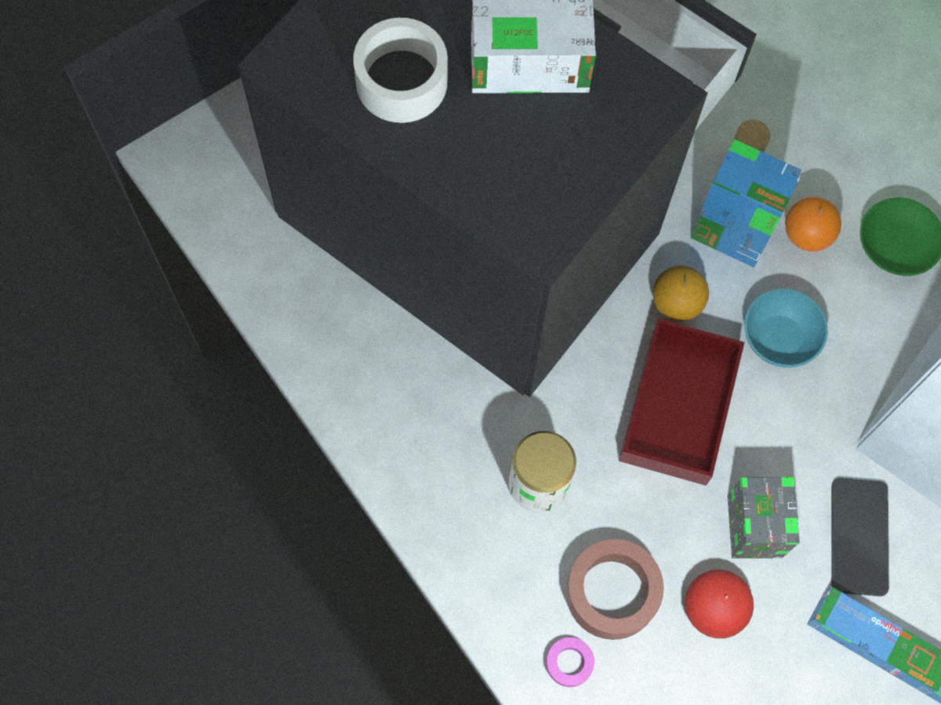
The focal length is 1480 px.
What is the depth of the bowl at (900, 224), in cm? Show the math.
True size: about 10.4 cm
Edge pixels: (900, 197), (900, 275)
Size in pixels = 275 - 197 = 78 px
Depth = focal length * true size / size in pixels = 1480 * 10.4 / 78 = 197.3 cm
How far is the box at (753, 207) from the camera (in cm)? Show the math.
True size: about 8.9 cm
Edge pixels: (711, 187), (779, 219)
Size in pixels = sqrt((779 - 711)^2 + (219 - 187)^2) = 75 px
Depth = focal length * true size / size in pixels = 1480 * 8.9 / 75 = 175.6 cm
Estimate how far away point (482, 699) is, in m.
2.522
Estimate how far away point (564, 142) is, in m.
1.544
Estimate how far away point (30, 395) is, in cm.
268.4
